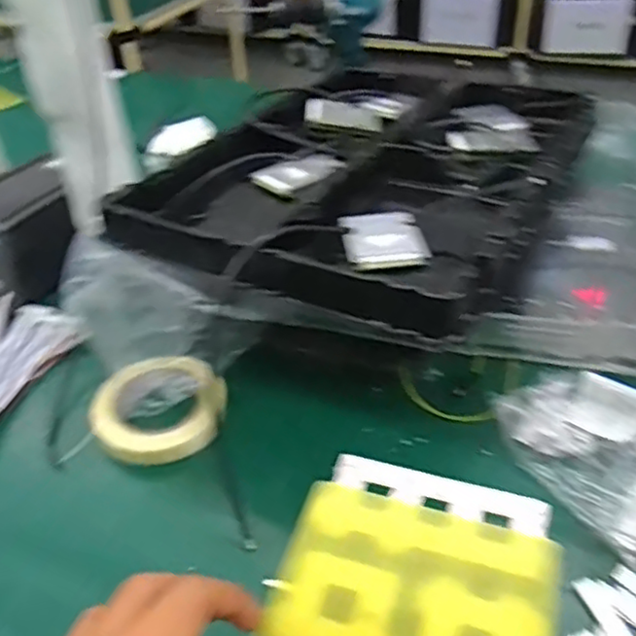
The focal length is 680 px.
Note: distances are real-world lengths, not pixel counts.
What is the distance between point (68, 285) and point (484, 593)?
0.453 meters

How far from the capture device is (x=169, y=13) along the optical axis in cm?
184.6

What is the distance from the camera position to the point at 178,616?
30.3cm

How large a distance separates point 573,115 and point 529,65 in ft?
6.731

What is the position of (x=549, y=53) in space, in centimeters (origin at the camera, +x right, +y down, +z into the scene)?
(86.6, -98.6, 252.8)

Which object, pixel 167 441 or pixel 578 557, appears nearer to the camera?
pixel 578 557

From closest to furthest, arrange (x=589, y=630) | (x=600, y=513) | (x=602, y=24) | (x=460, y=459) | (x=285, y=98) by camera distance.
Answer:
(x=589, y=630)
(x=600, y=513)
(x=460, y=459)
(x=285, y=98)
(x=602, y=24)

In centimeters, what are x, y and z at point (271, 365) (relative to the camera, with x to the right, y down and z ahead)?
(-4.4, 4.5, 64.4)

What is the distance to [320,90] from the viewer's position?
2.742ft

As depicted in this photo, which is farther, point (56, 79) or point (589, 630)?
point (56, 79)

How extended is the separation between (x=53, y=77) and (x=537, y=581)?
0.587 metres

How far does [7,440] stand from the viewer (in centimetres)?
62.4

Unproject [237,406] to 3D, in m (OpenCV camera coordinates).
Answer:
(-0.074, 0.082, 0.621)

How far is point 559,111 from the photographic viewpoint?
2.462 feet

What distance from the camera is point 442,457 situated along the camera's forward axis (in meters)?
0.593

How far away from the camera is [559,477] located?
56.0 centimetres

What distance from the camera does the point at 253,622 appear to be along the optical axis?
1.086 ft

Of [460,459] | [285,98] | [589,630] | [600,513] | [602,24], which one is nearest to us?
[589,630]

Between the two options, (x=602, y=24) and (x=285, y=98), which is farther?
(x=602, y=24)

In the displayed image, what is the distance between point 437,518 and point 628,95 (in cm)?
253.3

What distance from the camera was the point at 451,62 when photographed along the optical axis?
2.707 metres

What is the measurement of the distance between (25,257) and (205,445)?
1.031ft

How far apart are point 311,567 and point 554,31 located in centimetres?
256.1
